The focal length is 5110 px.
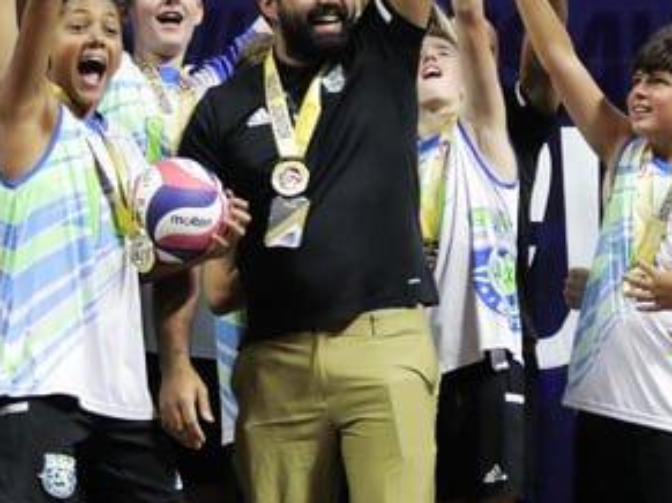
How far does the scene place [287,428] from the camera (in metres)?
11.0

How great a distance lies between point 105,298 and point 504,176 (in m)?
1.84

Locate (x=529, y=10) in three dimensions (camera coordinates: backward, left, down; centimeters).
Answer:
(-1221, -46, -58)

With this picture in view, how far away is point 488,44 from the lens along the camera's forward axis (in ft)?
39.4

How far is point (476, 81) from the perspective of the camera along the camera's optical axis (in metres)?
12.2

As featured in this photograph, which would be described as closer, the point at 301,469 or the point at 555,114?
the point at 301,469

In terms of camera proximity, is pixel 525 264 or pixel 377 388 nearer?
pixel 377 388

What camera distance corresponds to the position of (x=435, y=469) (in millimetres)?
11756

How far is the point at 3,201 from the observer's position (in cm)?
1093

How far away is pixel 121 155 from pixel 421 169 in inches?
58.2

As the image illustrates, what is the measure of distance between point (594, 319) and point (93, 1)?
1544mm

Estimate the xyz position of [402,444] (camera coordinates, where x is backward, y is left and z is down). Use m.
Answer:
(-10.89, -0.14, 0.41)

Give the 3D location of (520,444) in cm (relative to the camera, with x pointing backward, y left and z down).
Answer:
(-1226, -44, 46)

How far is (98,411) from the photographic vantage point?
35.2ft

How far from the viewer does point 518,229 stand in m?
12.7

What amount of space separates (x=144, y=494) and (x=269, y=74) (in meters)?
1.10

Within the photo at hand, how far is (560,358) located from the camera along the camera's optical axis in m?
13.8

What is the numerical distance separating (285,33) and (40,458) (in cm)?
125

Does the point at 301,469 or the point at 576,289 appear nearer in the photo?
the point at 301,469

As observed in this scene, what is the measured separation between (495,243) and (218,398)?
834 millimetres

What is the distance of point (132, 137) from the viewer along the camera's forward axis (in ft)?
39.5
